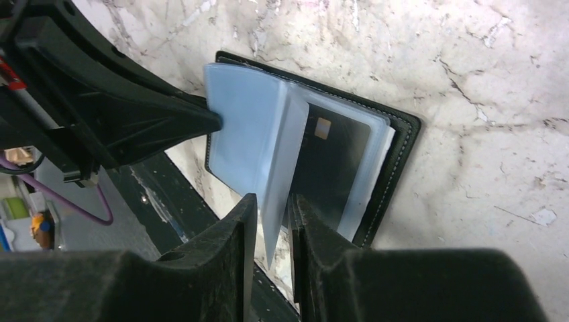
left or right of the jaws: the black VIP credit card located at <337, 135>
Hmm, right.
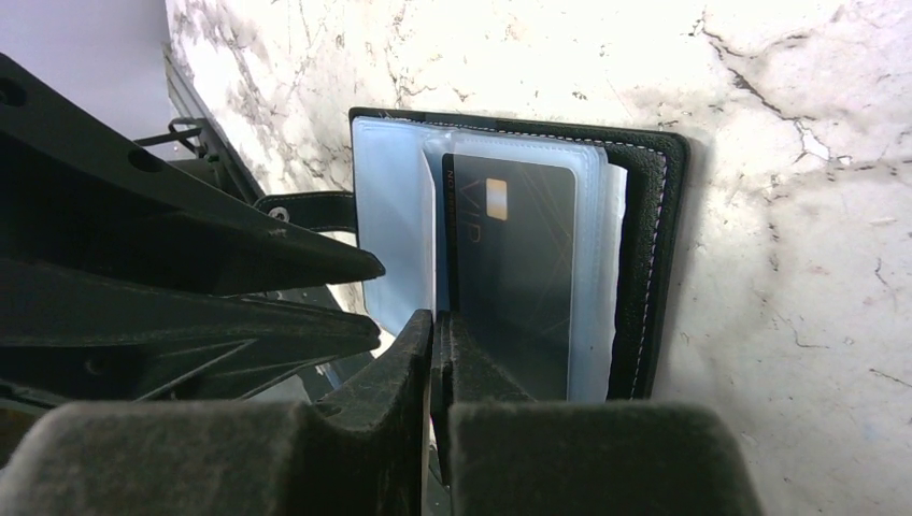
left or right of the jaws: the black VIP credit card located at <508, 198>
Hmm, right.
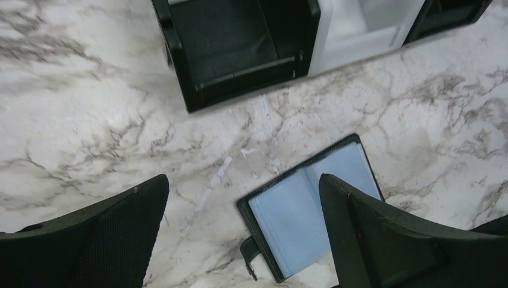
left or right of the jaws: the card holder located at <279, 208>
Hmm, right.
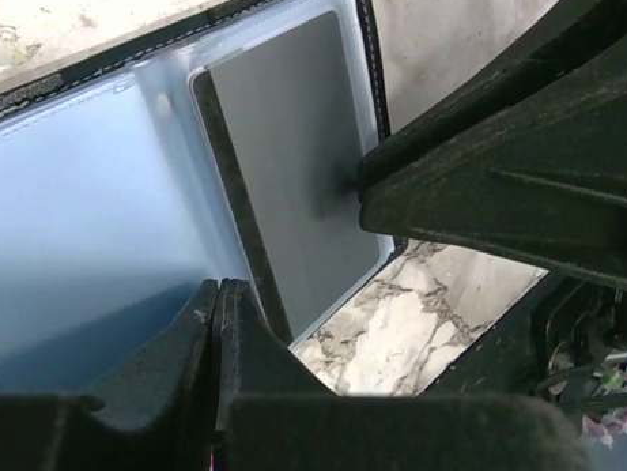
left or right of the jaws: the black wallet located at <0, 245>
Hmm, left.
